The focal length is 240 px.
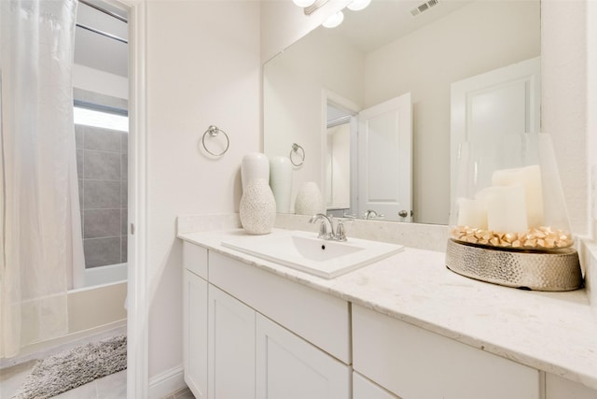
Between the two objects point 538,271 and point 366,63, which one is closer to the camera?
point 538,271

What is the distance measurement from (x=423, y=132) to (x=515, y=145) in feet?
1.17

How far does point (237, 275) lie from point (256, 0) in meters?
1.81

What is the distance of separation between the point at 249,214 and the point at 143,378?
930 millimetres

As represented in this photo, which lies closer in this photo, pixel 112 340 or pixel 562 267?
pixel 562 267

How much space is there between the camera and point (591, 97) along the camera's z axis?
0.56 meters

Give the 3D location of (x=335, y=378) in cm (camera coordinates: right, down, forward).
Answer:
(8, 40, 53)

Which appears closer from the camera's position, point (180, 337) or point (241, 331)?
point (241, 331)

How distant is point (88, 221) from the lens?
2328 millimetres

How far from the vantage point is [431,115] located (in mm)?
907

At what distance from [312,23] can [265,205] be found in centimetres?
105

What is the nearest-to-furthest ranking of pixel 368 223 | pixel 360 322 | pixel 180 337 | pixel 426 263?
pixel 360 322 → pixel 426 263 → pixel 368 223 → pixel 180 337

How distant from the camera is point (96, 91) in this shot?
7.57ft

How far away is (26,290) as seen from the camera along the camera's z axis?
4.14ft

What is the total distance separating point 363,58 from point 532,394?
47.7 inches

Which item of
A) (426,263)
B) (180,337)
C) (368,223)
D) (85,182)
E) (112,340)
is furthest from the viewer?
(85,182)

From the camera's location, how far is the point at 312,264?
0.64 metres

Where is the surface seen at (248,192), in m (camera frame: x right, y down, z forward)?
(-0.28, -0.04, 1.31)

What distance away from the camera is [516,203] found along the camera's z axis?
551 mm

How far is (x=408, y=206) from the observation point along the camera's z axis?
0.97 meters

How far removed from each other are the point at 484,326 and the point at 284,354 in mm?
494

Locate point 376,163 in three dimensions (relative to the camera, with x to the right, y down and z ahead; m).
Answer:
(0.35, -0.17, 1.08)

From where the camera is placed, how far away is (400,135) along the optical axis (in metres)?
0.99
